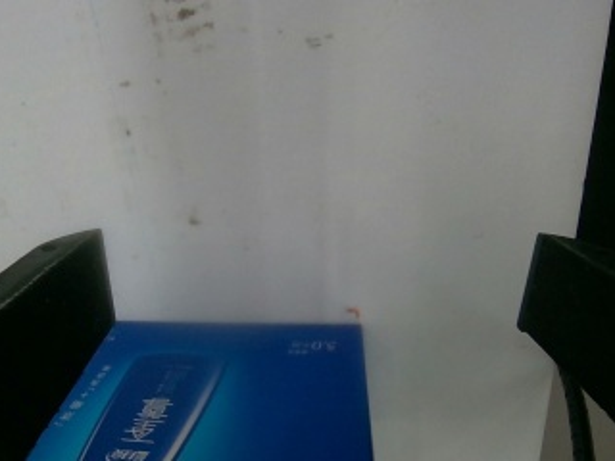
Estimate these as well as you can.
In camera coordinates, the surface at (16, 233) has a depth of 0.307m.
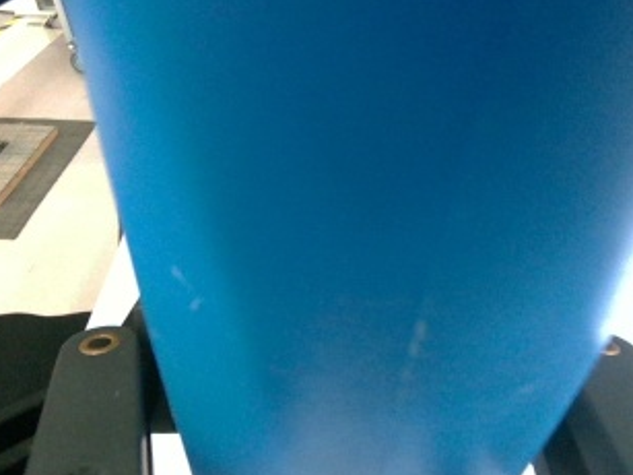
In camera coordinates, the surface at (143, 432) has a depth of 0.060m.
